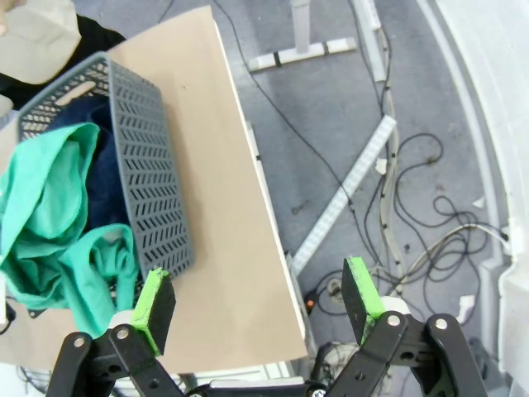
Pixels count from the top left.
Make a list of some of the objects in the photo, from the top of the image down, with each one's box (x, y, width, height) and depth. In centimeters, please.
- gray plastic basket: [18, 52, 175, 226], 34.6 cm
- black cable: [384, 133, 114, 180], 118.0 cm

